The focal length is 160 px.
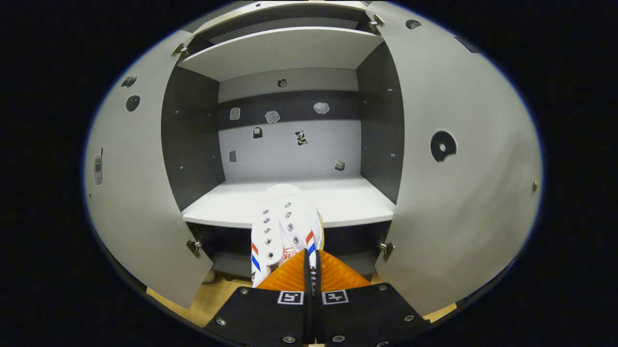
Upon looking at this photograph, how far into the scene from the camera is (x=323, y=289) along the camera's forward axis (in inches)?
2.84

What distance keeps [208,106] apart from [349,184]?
0.56 meters

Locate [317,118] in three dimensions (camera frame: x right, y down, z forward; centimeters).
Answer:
(2.7, -22.1, 47.9)

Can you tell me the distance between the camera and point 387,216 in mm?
272

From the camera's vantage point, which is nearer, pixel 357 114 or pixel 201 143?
pixel 201 143

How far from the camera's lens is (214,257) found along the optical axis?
0.36 metres

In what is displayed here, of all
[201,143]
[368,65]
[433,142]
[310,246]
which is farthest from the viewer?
[201,143]

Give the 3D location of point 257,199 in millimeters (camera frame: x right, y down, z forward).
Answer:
(-133, 65, 368)

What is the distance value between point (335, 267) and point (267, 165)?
0.47 metres

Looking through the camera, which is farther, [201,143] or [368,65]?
[201,143]

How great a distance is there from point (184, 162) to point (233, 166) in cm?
21.5

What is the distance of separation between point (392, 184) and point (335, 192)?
0.15 meters

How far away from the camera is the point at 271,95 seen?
0.44 m

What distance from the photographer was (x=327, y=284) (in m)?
0.08

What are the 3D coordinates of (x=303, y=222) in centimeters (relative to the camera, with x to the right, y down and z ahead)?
(-0.6, 5.2, 14.8)

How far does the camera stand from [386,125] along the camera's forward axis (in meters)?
0.31

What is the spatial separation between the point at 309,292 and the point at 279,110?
1.726 ft

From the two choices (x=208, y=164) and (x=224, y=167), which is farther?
(x=224, y=167)

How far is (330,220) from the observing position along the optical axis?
271 mm

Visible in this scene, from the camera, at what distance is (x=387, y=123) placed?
301 mm

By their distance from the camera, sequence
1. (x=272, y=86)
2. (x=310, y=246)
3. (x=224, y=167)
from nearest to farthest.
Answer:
(x=310, y=246) → (x=272, y=86) → (x=224, y=167)

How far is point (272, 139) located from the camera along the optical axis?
49.3 cm

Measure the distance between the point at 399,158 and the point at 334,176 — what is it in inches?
11.05
